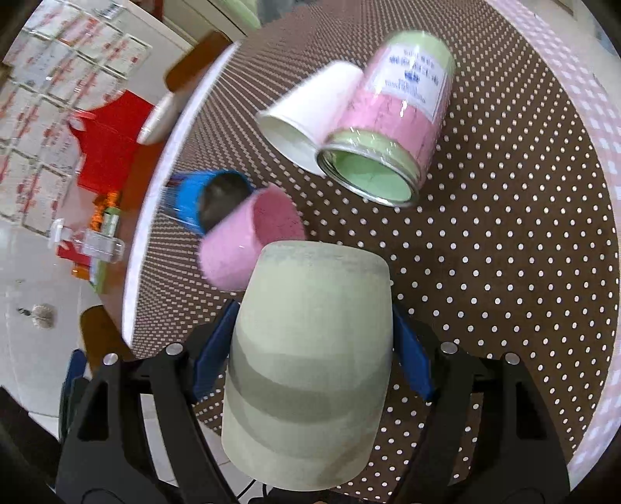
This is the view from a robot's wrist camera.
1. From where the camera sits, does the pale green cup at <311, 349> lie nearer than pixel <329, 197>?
yes
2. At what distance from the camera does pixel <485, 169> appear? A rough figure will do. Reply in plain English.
Looks like 13 centimeters.
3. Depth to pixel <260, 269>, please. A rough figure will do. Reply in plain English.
Maybe 11 centimeters.
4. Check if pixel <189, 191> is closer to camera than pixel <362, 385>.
no
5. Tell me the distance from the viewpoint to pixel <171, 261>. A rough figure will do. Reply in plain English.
The depth is 29 centimeters.
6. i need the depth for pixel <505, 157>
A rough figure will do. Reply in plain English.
It's roughly 12 centimeters from the lens.
